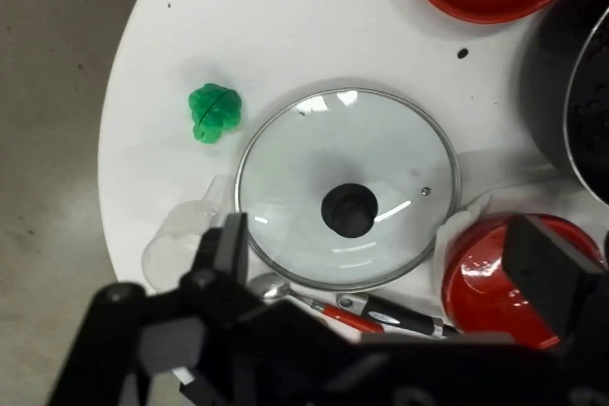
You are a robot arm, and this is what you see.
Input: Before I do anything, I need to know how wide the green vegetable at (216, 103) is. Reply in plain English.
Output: Side to side, the width of the green vegetable at (216, 103) is about 4.6 centimetres.
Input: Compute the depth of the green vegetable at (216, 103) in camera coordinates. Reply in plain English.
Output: Looking through the camera, the green vegetable at (216, 103) is about 43.7 centimetres away.
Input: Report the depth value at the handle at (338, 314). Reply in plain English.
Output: Seen from the camera, the handle at (338, 314) lies at a depth of 58.7 centimetres.
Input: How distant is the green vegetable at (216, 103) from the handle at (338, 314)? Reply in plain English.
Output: The Euclidean distance from the handle at (338, 314) to the green vegetable at (216, 103) measures 31.2 centimetres.
